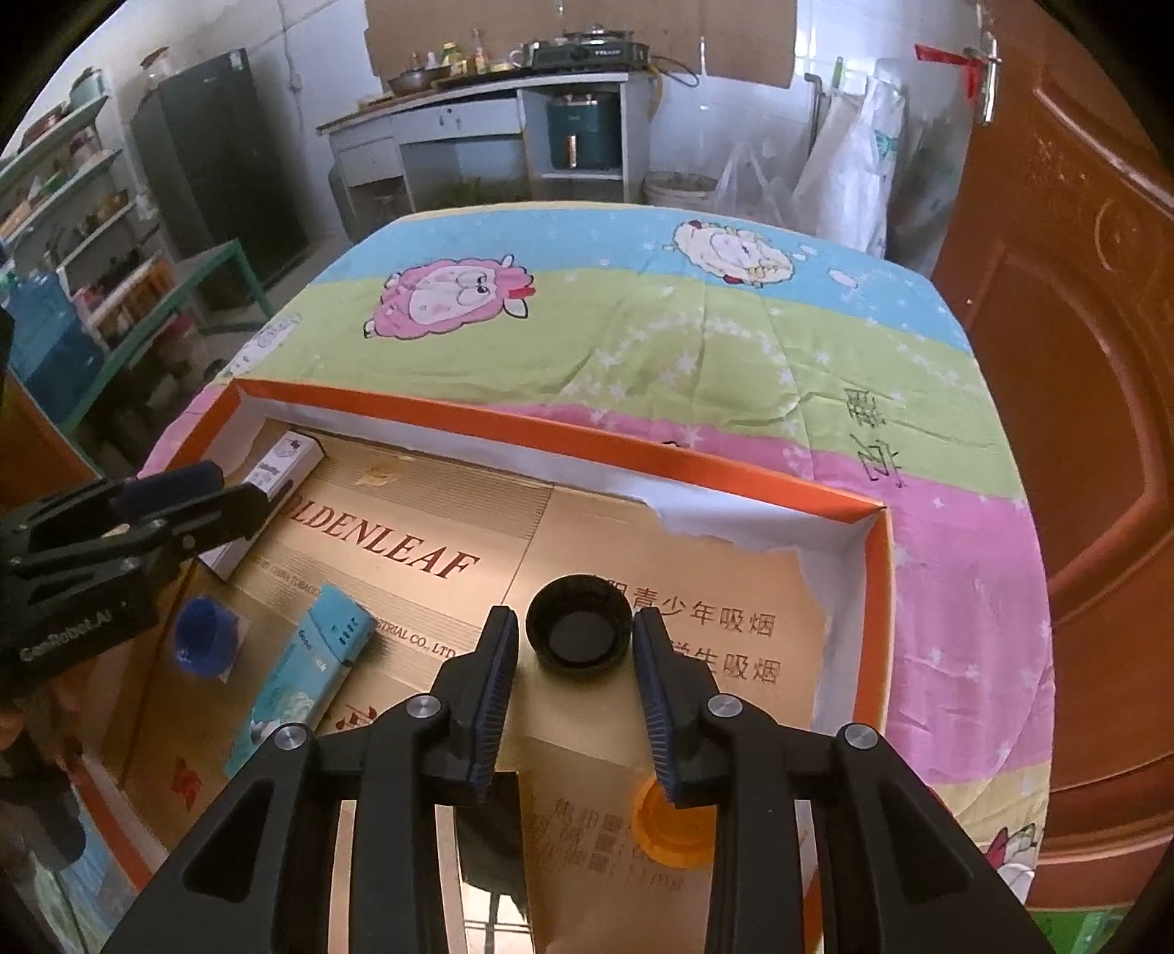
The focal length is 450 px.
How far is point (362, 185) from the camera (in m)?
1.356
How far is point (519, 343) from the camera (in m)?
0.224
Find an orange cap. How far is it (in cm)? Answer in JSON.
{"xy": [674, 836], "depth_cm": 9.2}
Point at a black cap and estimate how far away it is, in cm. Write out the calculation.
Pixel: (577, 621)
Endpoints: (578, 574), (578, 676)
Span in the image = 676 − 574 = 102 px
Physical span ≈ 3.0 cm
Distance = focal length × physical span / span in the image = 450 × 3.0 / 102 = 13.2 cm
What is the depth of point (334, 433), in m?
0.191
